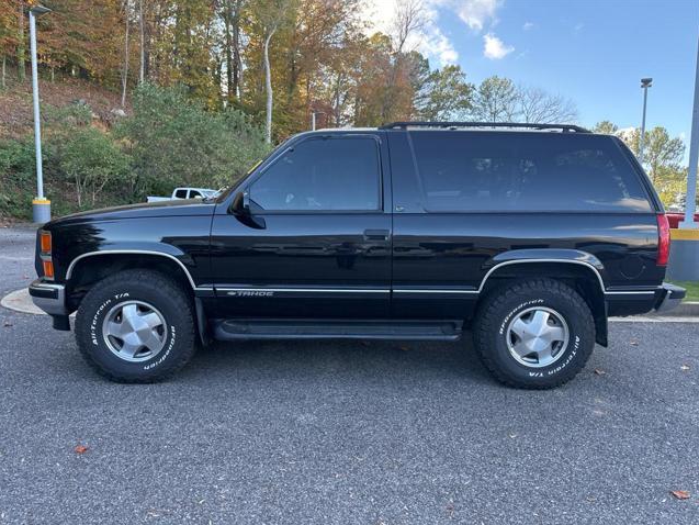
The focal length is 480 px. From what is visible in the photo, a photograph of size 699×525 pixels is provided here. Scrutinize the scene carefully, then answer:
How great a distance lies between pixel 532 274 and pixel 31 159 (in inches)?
761

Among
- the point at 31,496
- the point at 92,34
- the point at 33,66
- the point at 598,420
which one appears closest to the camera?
the point at 31,496

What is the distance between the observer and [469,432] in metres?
3.04

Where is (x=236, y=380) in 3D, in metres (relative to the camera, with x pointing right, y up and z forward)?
(-0.90, -0.93, 3.80)

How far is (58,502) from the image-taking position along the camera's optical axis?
7.49ft

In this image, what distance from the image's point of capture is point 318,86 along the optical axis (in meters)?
40.2

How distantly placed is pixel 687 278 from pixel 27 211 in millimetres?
19006

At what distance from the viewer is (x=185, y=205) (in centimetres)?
369

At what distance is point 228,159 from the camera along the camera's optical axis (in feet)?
64.2

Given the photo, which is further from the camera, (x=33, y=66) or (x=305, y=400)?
(x=33, y=66)

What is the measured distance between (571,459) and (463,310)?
1289 millimetres

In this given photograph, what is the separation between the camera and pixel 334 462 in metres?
2.68

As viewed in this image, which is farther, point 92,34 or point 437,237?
point 92,34

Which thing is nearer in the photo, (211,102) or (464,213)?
(464,213)

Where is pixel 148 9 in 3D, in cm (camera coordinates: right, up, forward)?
(-1366, 1721, 3261)

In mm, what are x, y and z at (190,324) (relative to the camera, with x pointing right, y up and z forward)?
(-1204, -469, 3628)

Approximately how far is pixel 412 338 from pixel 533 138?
184cm

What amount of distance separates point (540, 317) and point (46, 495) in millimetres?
3289

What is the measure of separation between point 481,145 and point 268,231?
5.83 ft

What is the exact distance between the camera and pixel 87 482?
8.01 feet

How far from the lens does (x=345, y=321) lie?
12.5 feet

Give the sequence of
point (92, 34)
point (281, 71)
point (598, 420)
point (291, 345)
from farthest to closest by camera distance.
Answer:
point (281, 71) → point (92, 34) → point (291, 345) → point (598, 420)

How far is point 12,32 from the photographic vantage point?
24807mm
